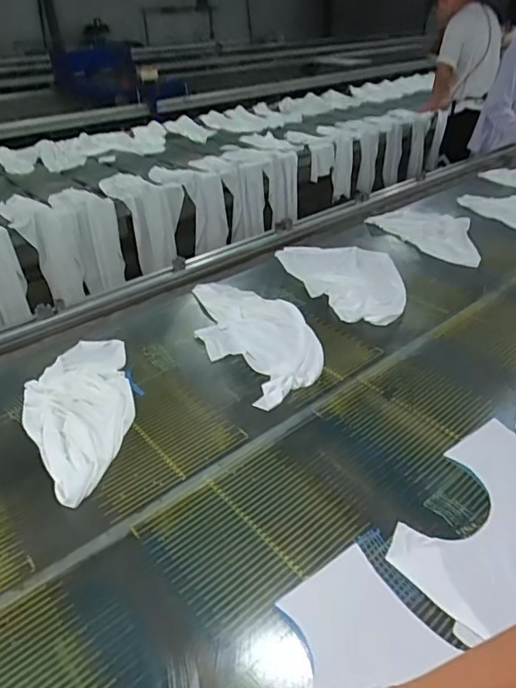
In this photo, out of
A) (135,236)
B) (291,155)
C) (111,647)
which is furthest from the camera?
(291,155)

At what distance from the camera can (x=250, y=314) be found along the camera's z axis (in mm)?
1229

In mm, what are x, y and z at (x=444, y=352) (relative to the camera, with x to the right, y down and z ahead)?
(414, 19, 1117)

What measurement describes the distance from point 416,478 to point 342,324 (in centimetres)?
47.7

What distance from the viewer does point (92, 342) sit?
3.879 feet

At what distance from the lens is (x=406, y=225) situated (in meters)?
1.64

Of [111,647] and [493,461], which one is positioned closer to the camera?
[111,647]

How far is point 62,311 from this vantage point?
1.22m

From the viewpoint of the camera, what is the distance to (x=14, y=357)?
1151 mm

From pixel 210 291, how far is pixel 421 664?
3.149 ft

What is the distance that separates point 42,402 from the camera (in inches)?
39.04

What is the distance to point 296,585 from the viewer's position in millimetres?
693

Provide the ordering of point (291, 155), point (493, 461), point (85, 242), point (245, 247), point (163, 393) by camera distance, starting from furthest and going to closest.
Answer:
point (291, 155) > point (85, 242) > point (245, 247) > point (163, 393) > point (493, 461)

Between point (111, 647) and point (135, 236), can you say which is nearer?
point (111, 647)

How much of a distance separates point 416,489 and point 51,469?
0.61 m

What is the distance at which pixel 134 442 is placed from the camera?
3.027 feet

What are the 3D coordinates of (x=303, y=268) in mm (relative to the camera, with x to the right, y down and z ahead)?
(134, -222, 1474)

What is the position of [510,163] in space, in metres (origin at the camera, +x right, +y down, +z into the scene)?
(1.125, -0.802, 2.236)

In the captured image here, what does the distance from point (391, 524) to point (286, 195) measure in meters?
2.02

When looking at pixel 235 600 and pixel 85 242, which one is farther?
pixel 85 242

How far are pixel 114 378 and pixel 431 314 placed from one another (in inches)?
30.83

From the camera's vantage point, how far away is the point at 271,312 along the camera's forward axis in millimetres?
1239

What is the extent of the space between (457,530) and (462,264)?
2.974ft
